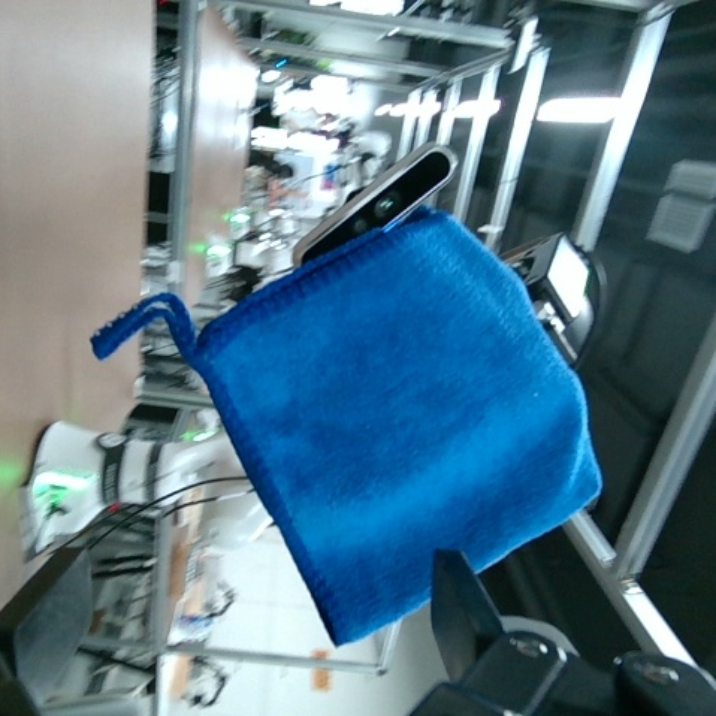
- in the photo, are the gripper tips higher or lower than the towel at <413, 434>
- lower
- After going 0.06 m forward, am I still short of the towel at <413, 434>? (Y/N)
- N
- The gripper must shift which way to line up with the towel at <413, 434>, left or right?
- right
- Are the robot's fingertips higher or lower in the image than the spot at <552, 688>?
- higher
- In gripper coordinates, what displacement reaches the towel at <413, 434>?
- right 0.047 m, up 0.038 m, forward 0.023 m
